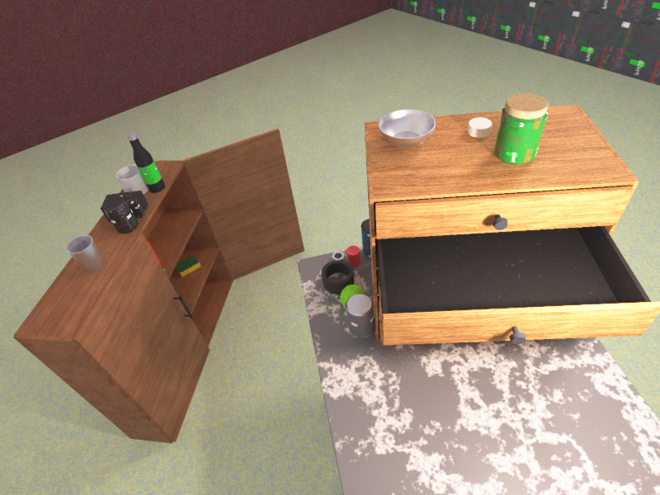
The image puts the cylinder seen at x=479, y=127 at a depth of 0.926 metres.
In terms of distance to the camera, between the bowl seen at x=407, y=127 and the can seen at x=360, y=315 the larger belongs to the can.
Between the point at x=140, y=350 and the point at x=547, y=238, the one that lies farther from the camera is the point at x=140, y=350.
